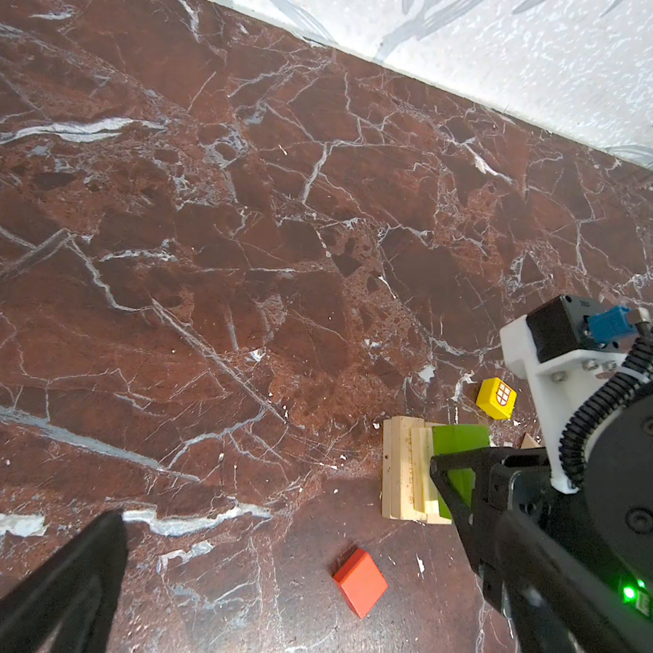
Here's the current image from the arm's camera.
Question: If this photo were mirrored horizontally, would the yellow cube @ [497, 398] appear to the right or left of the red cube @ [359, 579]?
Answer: left

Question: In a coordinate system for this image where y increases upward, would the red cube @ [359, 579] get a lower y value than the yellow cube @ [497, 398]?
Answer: yes

